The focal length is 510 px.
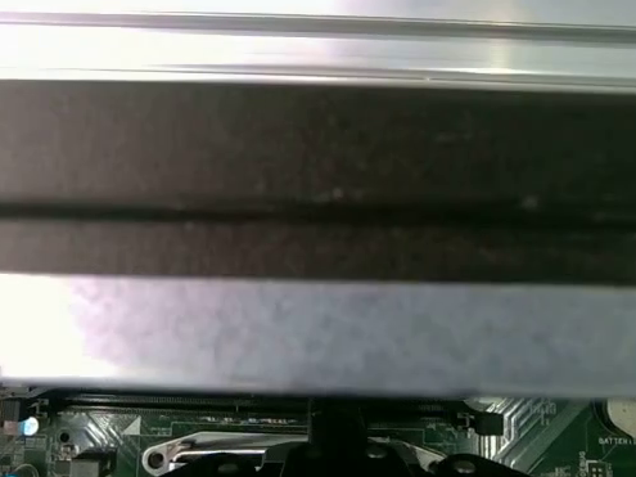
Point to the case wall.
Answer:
(306,174)

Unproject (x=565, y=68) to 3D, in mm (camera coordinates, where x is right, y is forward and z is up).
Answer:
(104, 212, 71)

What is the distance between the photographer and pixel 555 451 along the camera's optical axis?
6.96 inches

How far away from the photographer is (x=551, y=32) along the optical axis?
213 millimetres

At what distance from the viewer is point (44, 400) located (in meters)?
0.16

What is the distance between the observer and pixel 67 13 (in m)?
0.21

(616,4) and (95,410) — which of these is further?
(616,4)

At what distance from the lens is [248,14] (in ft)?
0.69

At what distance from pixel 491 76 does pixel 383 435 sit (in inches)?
5.83

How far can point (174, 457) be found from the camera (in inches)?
6.74

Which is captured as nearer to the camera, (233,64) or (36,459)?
(36,459)

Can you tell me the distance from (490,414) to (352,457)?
7.1cm

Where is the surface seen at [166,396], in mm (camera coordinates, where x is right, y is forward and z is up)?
(-52, 174, -54)

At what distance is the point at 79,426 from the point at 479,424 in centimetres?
13.2

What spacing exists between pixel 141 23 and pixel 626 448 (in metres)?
0.24

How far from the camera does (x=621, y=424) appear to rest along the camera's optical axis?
17.2cm

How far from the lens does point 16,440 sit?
17.2cm
